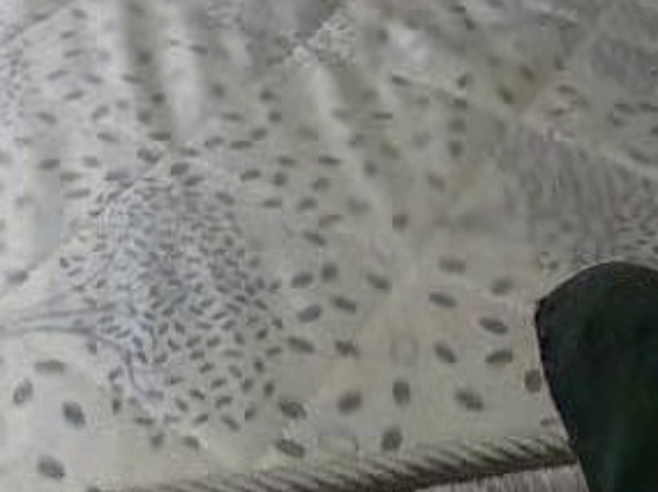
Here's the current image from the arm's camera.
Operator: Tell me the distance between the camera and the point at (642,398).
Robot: 3.5 in
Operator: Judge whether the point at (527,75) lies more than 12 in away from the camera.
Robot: yes
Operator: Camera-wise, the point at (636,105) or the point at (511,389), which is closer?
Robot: the point at (511,389)
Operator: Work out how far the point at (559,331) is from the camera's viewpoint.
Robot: 4.2 in
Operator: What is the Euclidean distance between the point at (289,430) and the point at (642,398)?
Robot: 7.1 in
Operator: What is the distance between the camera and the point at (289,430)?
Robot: 10.3 in
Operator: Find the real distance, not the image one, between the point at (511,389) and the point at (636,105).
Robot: 6.8 in
